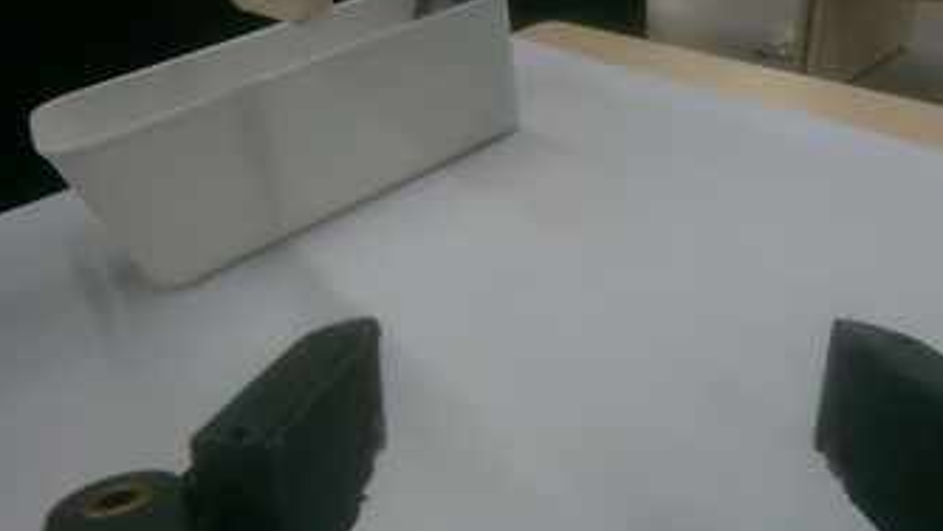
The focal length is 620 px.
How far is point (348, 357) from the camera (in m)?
0.09
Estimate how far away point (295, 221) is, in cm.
37.2
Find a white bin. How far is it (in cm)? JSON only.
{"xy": [221, 148], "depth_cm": 32.6}
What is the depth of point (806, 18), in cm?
166.7
